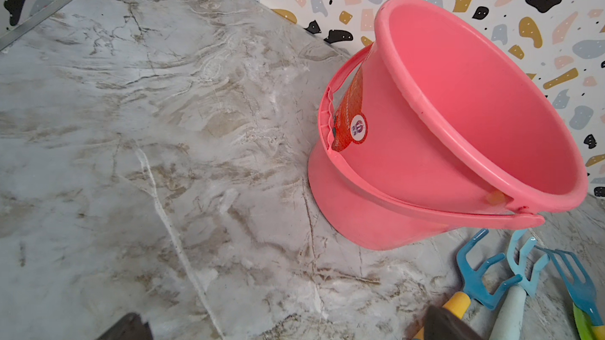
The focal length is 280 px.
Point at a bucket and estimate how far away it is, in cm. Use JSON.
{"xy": [446, 147], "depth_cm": 17.8}
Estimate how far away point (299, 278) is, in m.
0.28
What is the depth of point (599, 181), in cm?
66.6
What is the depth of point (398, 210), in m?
0.21
